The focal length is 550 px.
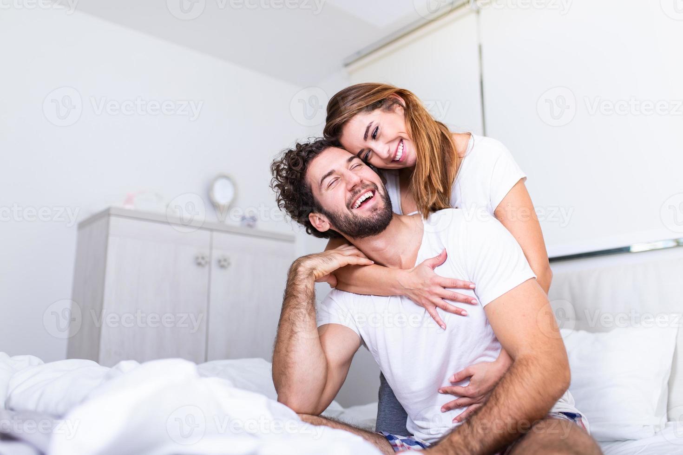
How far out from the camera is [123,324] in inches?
107

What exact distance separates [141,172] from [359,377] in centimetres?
185

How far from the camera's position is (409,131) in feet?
5.73

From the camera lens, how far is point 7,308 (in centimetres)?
280

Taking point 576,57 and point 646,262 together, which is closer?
point 646,262

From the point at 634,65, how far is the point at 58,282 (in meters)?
3.00

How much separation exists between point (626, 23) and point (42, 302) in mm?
3122

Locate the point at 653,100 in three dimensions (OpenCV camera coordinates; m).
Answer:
(1.27, -0.52, 2.25)

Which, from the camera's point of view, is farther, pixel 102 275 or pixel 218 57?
pixel 218 57

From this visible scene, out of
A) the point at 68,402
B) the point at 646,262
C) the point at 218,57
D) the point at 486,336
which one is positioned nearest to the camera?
the point at 68,402

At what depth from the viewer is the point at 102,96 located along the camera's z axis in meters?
3.28

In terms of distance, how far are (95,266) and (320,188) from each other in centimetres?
166

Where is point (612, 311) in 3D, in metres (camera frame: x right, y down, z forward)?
(1.02, 0.32, 2.08)

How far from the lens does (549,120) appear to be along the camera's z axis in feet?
8.59

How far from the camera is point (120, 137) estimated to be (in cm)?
330

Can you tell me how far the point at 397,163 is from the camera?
5.74 ft

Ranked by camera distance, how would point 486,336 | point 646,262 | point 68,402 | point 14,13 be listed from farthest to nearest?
point 14,13
point 646,262
point 486,336
point 68,402

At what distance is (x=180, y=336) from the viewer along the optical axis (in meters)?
2.93

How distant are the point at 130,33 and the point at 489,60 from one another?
219 centimetres

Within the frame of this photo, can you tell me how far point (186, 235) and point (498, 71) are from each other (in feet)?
6.25

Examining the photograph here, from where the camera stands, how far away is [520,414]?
113cm

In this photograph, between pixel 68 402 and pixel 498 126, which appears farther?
pixel 498 126

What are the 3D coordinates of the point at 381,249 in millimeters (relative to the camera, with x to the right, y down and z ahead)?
(118, 64, 1645)
